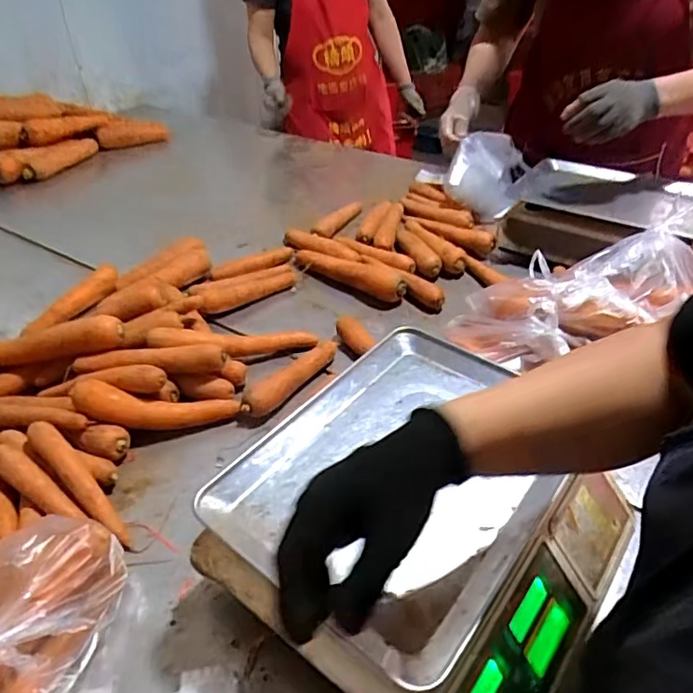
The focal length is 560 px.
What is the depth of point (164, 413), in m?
0.679
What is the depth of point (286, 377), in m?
0.737
